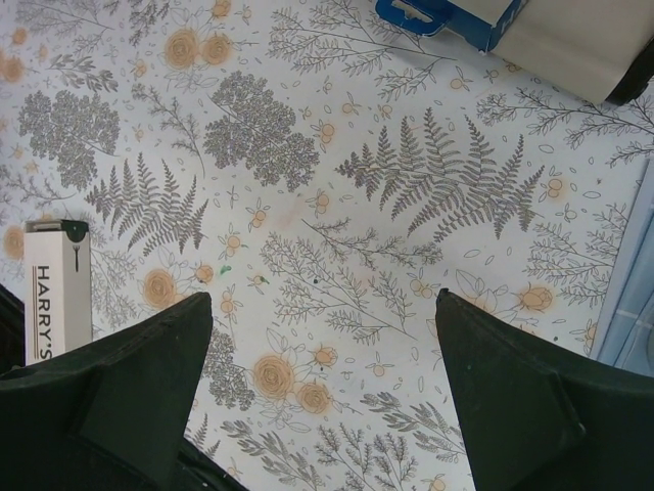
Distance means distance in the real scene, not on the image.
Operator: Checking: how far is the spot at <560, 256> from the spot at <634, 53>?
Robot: 135 millimetres
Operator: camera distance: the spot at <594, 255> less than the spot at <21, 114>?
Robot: yes
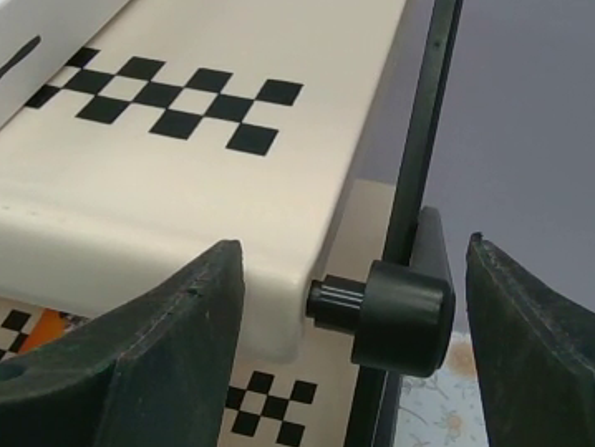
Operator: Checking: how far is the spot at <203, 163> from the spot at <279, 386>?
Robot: 208 millimetres
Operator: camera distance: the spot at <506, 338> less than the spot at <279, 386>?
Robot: yes
